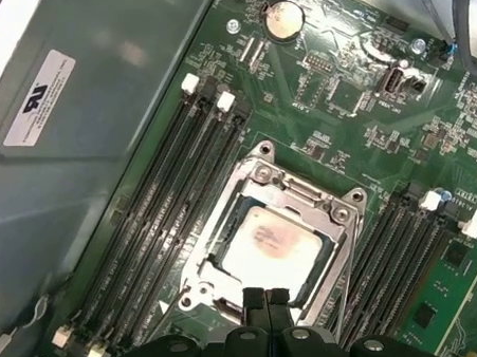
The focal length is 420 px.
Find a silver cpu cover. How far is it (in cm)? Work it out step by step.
Location: (277, 232)
Edge pixels: (209, 217), (336, 281)
Apparent size = sqrt((336 - 209)^2 + (281 - 217)^2) = 142 px
True size: about 7.6 cm
Depth = focal length * true size / apparent size = 420 * 7.6 / 142 = 22.5 cm
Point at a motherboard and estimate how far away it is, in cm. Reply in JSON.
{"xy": [322, 156], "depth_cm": 22.7}
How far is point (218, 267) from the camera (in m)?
0.223
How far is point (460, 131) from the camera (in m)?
0.225
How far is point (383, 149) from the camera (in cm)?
22.6
